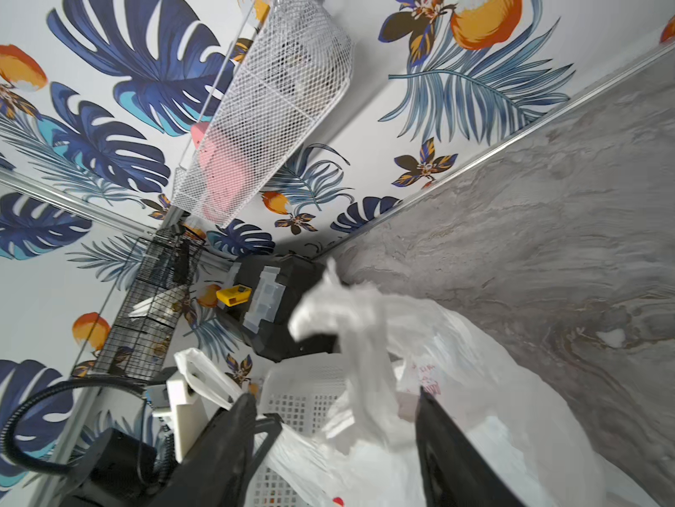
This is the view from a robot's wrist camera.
Left or right: where is the basket at (x=294, y=71) relative to the jaws?
a: right
b: left

b

In gripper-forward terms, how far away is the basket at (x=294, y=71) from the tips?
a: 165.3 centimeters
b: 36.5 centimeters
c: 77.7 centimeters

b

Up or down, and how much, to bring the fingers in line with the basket at (x=294, y=71) in the wrist camera picture?
a: down: 11.5 centimeters
b: up: 11.5 centimeters

b

